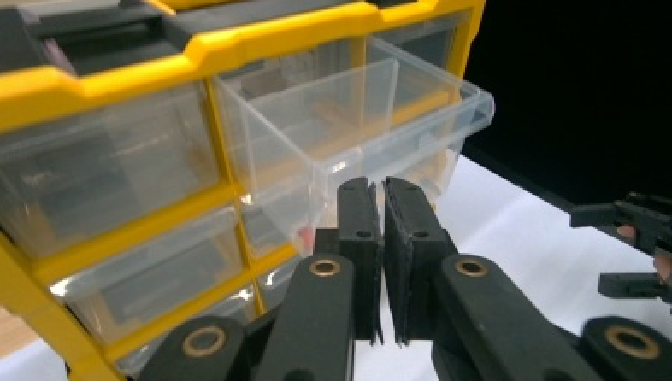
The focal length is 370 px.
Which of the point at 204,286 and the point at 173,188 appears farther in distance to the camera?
the point at 204,286

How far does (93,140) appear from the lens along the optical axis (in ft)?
0.629

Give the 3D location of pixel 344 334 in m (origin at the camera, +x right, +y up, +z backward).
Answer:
(0.001, -0.021, -0.055)

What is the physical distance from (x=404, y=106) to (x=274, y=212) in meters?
0.121

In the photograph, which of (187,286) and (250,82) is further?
(187,286)

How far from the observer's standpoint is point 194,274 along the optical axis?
28.6 cm

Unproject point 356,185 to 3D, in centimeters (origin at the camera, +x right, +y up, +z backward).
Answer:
(0.6, 0.1, -10.7)

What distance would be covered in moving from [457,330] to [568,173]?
1267 mm

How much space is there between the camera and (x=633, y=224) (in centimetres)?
37.2

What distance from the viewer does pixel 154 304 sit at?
276 mm

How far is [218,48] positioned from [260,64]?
0.139ft

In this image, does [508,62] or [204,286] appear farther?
[508,62]

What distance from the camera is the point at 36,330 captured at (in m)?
0.214

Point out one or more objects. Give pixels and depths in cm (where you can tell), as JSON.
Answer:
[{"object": "yellow-and-black parts organizer", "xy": [86, 86], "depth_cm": 17.3}, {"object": "clear plastic drawer", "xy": [365, 123]}]

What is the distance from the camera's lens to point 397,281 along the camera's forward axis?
0.277 feet

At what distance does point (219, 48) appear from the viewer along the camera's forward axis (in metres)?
0.199

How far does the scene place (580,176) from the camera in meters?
1.101

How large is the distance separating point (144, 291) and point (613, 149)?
3.760 ft
